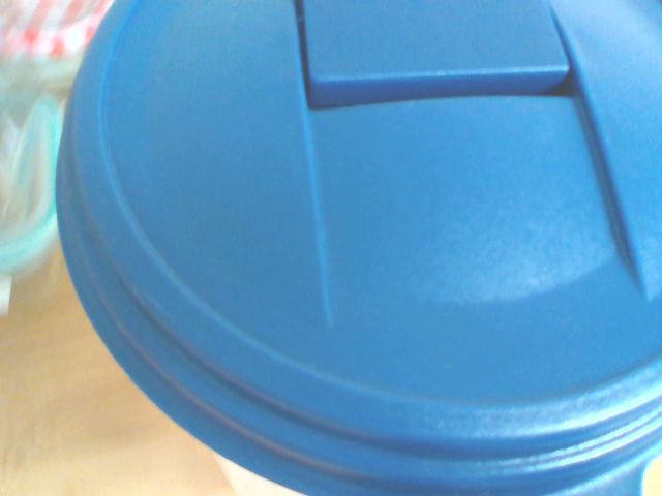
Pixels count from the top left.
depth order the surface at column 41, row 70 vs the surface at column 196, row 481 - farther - the surface at column 41, row 70
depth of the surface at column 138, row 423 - 35.4 cm
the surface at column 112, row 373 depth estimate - 36.8 cm
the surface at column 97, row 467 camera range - 34.0 cm
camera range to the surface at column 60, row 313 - 38.7 cm
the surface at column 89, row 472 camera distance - 33.8 cm
